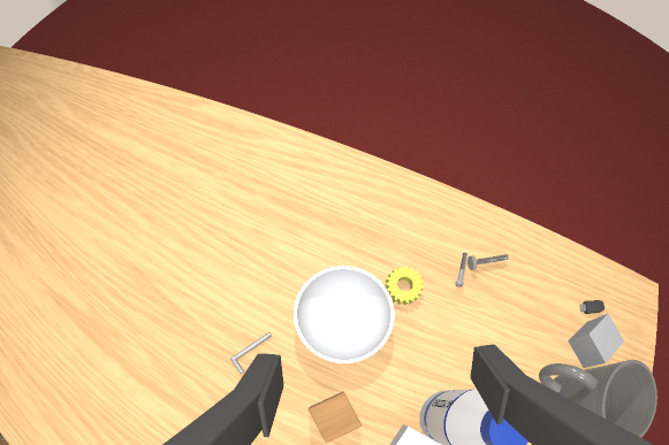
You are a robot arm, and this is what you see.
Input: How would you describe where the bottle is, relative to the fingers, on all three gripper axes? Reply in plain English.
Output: To get to the bottle: 0.061 m to the right, 0.077 m down and 0.050 m forward.
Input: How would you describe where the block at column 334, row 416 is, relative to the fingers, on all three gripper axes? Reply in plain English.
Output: To get to the block at column 334, row 416: 0.022 m to the left, 0.109 m down and 0.105 m forward.
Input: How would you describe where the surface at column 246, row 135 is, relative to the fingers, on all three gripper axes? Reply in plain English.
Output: To get to the surface at column 246, row 135: 0.132 m to the left, 0.121 m up and 0.296 m forward.
